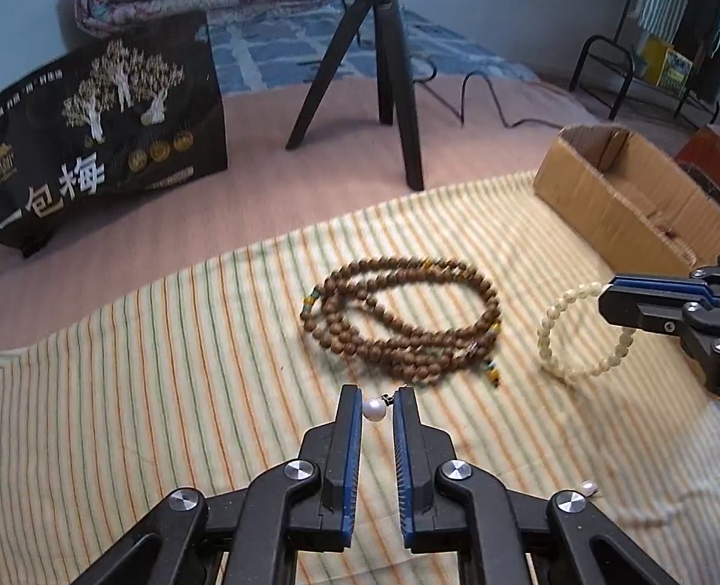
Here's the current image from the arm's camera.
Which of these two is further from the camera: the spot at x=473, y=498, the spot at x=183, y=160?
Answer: the spot at x=183, y=160
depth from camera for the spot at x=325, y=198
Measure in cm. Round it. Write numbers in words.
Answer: twenty-eight centimetres
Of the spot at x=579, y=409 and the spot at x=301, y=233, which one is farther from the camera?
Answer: the spot at x=301, y=233
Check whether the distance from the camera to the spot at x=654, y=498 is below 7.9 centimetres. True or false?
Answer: false
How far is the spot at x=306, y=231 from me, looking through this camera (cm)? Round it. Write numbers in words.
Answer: twenty-five centimetres
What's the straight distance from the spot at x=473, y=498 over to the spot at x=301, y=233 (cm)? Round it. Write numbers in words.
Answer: twenty-one centimetres
